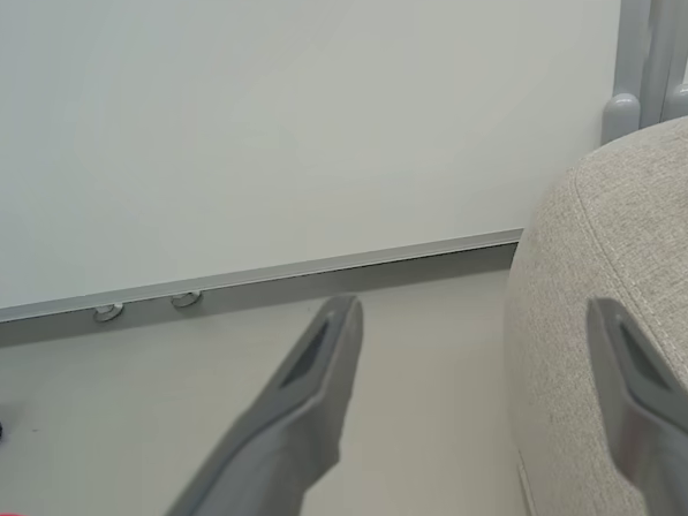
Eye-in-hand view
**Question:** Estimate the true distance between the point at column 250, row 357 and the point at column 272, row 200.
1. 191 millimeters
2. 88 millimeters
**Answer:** 1

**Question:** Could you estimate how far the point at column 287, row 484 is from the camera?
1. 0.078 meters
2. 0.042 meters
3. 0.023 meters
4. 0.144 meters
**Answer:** 1

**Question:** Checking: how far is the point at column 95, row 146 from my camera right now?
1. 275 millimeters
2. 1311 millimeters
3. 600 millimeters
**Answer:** 3

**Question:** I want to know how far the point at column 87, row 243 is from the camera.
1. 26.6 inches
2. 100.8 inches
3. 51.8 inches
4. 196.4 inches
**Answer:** 1

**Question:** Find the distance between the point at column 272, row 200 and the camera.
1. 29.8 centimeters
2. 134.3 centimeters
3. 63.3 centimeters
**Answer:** 3

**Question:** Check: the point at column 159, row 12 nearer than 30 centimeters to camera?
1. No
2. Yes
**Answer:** 1

